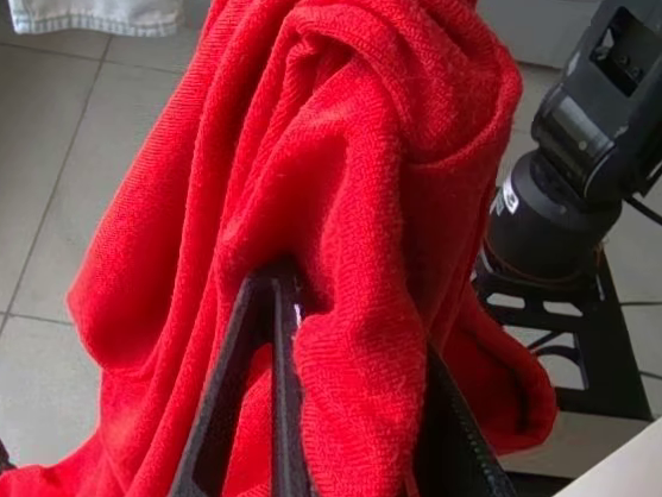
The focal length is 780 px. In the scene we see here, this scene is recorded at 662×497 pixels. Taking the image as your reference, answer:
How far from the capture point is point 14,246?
111.0cm

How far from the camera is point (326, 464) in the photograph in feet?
0.307

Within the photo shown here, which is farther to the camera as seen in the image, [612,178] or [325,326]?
[612,178]

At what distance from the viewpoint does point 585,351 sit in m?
0.615

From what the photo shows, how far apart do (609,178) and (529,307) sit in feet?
0.458

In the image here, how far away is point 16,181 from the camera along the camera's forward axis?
3.918ft

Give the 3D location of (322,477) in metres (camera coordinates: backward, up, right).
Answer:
(-0.093, -0.028, -0.001)

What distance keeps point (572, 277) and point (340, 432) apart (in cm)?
57.6

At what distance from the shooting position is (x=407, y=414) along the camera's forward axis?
0.316 feet

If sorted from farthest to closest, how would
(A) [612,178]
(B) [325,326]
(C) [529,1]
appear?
1. (C) [529,1]
2. (A) [612,178]
3. (B) [325,326]

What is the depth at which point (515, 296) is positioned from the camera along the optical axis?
0.631 m

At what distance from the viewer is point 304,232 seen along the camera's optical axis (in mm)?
121

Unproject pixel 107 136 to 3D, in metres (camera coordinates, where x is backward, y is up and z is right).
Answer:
(-1.301, 0.191, -0.381)

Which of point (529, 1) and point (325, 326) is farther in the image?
point (529, 1)

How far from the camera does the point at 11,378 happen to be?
38.20 inches

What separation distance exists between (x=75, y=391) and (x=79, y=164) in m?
0.428

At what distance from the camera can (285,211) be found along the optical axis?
118 mm

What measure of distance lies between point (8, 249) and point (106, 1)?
45.8 centimetres

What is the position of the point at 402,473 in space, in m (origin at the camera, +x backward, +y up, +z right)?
(-0.093, -0.027, 0.009)

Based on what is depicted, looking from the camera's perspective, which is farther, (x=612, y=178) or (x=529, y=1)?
(x=529, y=1)

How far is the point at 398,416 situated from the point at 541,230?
1.685 ft

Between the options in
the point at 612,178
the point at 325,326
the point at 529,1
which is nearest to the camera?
the point at 325,326
